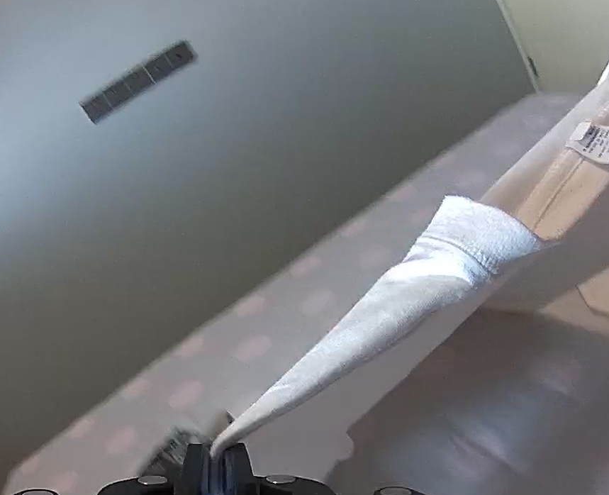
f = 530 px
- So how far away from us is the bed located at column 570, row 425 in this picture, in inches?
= 19.6
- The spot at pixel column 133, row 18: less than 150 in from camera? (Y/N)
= Y
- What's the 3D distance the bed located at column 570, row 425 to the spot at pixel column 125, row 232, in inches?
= 60.8
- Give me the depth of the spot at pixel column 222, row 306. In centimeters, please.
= 191.1
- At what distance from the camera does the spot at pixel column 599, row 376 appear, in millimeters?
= 530
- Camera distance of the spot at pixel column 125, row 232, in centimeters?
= 173.0
